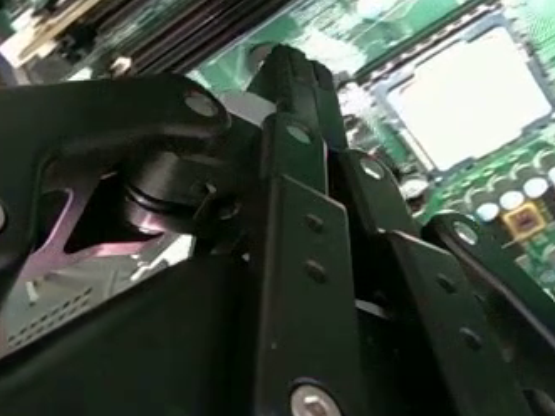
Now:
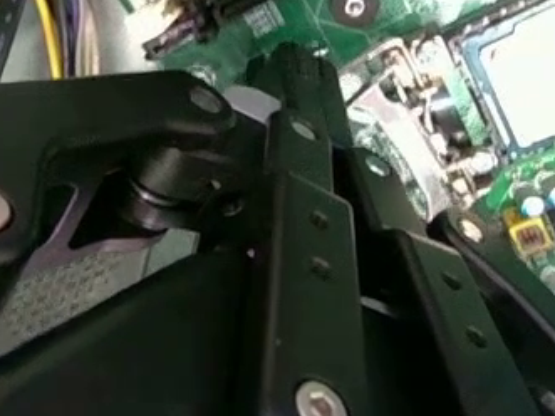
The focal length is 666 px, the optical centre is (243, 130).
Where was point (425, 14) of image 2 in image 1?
[334, 65]
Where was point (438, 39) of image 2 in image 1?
[351, 85]
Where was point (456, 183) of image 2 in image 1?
hidden
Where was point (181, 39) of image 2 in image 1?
hidden
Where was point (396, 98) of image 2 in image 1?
hidden
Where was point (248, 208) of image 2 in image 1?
on the gripper
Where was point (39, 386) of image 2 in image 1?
on the gripper
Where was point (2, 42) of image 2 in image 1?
out of view
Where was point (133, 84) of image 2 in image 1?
on the gripper
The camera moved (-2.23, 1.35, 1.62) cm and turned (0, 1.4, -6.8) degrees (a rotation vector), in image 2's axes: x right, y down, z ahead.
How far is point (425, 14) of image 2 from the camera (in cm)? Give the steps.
In image 1: (334, 65)
Lens distortion: small
With the camera's turn undone = (334, 65) rotated by (0, -1.4, 6.8) degrees = (325, 75)
Parallax in x = 325 - 425 = -100 px
Pixels from centre = 325 - 243 = 82 px
Depth = (focal length * move right - pixels from centre * move ahead) / parallax = (666 * (-2.23) - 82 * 1.62) / (-100) = (-1485.18 - 132.84) / (-100) = -1618.02 / (-100) = 16.2 cm
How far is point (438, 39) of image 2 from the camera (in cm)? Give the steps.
In image 1: (351, 85)
Lens distortion: small
With the camera's turn undone = (351, 85) rotated by (0, -1.4, 6.8) degrees = (339, 97)
Parallax in x = 339 - 438 = -99 px
Pixels from centre = 339 - 243 = 96 px
Depth = (focal length * move right - pixels from centre * move ahead) / parallax = (666 * (-2.23) - 96 * 1.62) / (-99) = (-1485.18 - 155.52) / (-99) = -1640.7 / (-99) = 16.6 cm
